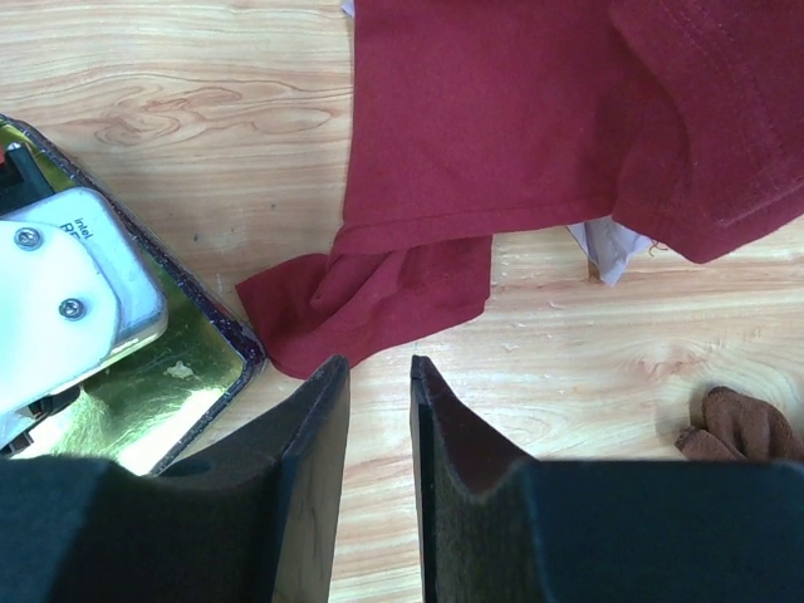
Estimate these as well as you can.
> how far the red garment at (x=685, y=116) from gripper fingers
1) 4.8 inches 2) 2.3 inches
1) 4.8 inches
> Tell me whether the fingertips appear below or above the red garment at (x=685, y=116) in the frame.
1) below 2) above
1) below
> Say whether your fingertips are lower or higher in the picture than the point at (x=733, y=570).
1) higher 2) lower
1) higher
